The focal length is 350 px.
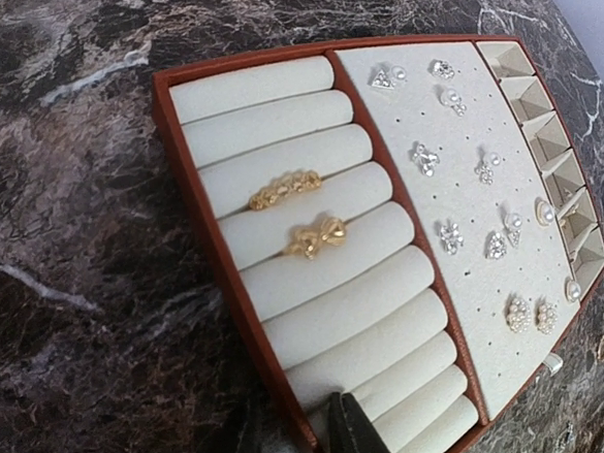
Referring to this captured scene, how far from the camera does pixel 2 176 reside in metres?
0.086

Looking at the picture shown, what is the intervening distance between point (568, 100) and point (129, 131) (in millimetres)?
322

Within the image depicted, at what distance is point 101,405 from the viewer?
0.086 meters

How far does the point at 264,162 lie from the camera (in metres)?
0.097

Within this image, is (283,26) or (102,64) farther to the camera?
(283,26)

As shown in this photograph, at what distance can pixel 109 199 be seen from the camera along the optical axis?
99 millimetres

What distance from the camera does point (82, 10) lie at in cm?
10.4

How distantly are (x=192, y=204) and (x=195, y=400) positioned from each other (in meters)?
0.060

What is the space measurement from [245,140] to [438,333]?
3.38 inches

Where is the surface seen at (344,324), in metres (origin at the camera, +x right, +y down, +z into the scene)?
(0.012, 0.027, 0.096)

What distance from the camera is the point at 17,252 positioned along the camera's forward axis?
0.277 feet

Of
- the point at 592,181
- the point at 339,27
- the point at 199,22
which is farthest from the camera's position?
the point at 592,181

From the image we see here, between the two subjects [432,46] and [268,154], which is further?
[432,46]

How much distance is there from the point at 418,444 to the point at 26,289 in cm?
13.3

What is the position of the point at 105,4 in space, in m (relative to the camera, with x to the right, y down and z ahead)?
(-0.078, -0.090, 0.108)

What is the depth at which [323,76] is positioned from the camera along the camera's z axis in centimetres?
11.0

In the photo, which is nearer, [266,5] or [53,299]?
[53,299]

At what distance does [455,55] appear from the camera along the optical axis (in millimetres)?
138

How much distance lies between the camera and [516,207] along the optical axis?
0.131 metres

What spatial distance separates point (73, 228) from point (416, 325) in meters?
0.110

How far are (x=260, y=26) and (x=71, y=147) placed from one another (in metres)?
0.089

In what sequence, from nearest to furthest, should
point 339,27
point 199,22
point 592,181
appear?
point 199,22 → point 339,27 → point 592,181

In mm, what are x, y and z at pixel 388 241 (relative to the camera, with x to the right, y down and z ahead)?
(26, 5, 105)
